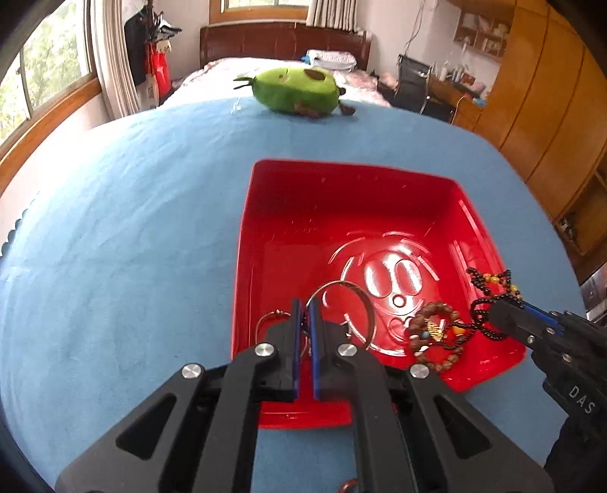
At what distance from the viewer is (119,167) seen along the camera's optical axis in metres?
0.311

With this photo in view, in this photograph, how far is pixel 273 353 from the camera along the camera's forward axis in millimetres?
75

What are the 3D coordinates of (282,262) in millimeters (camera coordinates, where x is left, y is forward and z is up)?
(23, 236, -13)

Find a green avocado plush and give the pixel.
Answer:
(294, 89)

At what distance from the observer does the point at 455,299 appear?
227 mm

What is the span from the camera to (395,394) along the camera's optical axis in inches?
2.45

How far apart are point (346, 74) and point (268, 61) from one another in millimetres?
763

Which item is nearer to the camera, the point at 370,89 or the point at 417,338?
the point at 417,338

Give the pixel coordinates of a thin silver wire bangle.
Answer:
(366, 303)

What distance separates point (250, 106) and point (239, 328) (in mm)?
491

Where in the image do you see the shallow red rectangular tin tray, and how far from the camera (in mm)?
(379, 197), 268 mm

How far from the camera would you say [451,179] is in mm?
242

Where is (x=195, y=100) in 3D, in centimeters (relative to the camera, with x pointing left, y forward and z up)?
(74.6, 121.8, 101.3)

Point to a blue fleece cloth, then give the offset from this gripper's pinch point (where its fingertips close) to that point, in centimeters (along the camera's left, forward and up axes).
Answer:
[133, 228], offset (21.9, 10.8, 6.2)

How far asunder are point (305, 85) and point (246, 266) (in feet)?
1.256

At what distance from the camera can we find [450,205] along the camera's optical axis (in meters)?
0.262

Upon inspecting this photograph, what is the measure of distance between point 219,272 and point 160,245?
84 mm

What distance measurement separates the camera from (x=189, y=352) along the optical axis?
6.80 inches

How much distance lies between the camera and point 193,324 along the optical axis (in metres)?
0.187

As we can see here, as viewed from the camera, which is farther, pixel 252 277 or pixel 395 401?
pixel 252 277

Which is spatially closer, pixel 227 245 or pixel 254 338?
pixel 254 338
